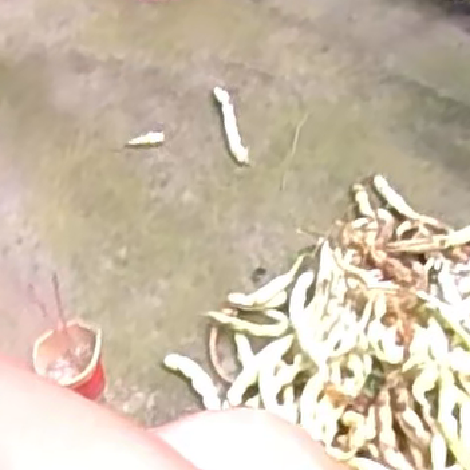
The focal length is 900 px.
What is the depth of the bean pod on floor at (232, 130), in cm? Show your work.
Opposite edges: (217, 85), (243, 166)
True span: about 11.5 cm
Span in the image = sqrt((243 - 217)^2 + (166 - 85)^2) = 85 px
Depth = focal length * true span / span in the image = 900 * 11.5 / 85 = 121.8 cm
